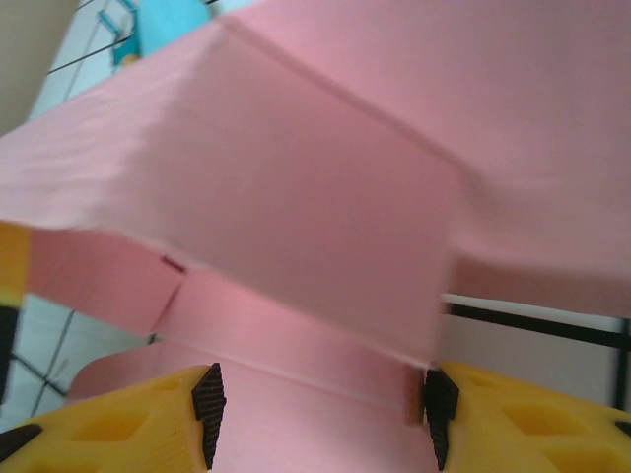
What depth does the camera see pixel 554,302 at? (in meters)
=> 0.114
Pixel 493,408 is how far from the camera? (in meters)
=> 0.067
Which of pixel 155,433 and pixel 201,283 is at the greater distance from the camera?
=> pixel 201,283
